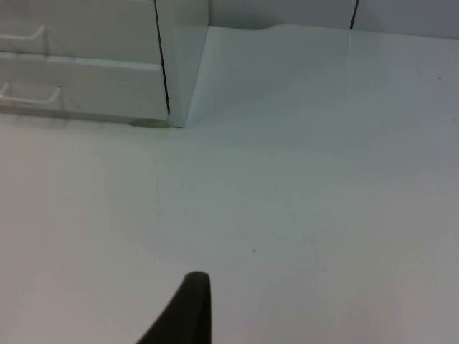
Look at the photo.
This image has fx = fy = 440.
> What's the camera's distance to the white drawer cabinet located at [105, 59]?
That's 50 cm.
